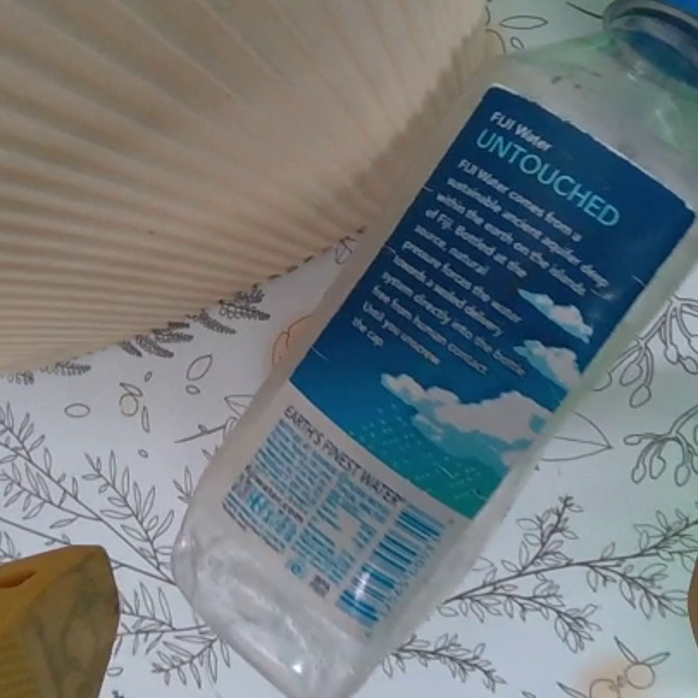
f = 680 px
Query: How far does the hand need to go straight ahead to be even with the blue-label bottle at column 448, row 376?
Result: 0.026 metres forward.
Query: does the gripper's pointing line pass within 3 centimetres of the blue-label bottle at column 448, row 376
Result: yep
